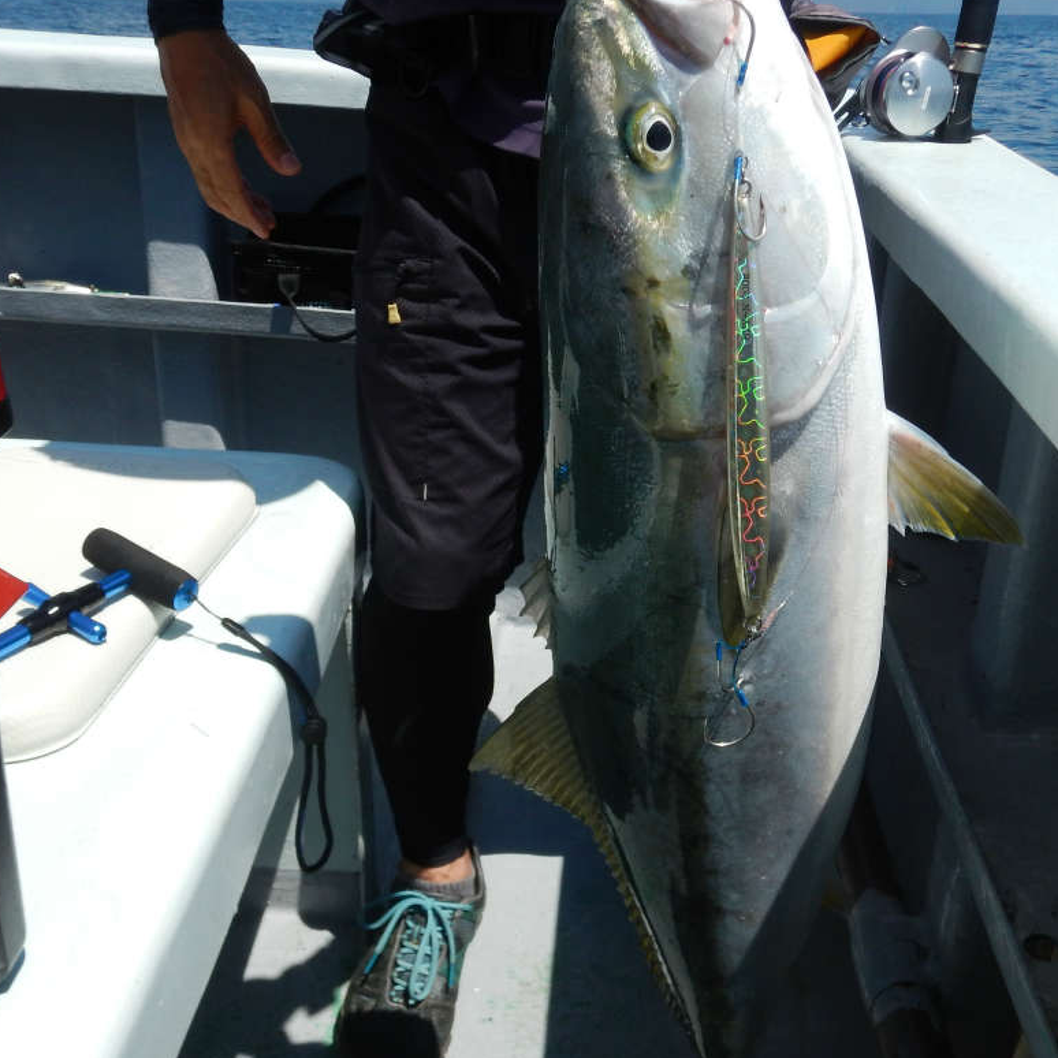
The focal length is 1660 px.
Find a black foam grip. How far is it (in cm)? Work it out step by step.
Pixel: (140, 566)
Edge pixels: (84, 539), (196, 595)
Apparent span = sqrt((196 - 84)^2 + (595 - 539)^2) = 125 px
Actual span ≈ 9.3 cm
Distance = focal length * actual span / apparent span = 1660 * 9.3 / 125 = 123.5 cm
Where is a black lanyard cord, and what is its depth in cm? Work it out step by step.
Pixel: (305, 740)
Edge pixels: (200, 600), (330, 859)
Apparent span = sqrt((330 - 200)^2 + (859 - 600)^2) = 290 px
Actual span ≈ 21.7 cm
Distance = focal length * actual span / apparent span = 1660 * 21.7 / 290 = 124.2 cm
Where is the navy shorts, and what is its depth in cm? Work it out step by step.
Pixel: (446, 353)
Edge pixels: (429, 90), (450, 606)
Apparent span = sqrt((450 - 429)^2 + (606 - 90)^2) = 516 px
Actual span ≈ 39.6 cm
Distance = focal length * actual span / apparent span = 1660 * 39.6 / 516 = 127.4 cm
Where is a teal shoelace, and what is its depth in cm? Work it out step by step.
Pixel: (417, 943)
Edge pixels: (412, 1006), (418, 890)
Apparent span = sqrt((418 - 412)^2 + (1006 - 890)^2) = 116 px
Actual span ≈ 10.2 cm
Distance = focal length * actual span / apparent span = 1660 * 10.2 / 116 = 146.0 cm
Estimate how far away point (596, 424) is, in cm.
104.8
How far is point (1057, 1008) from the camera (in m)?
1.092
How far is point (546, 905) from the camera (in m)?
1.630
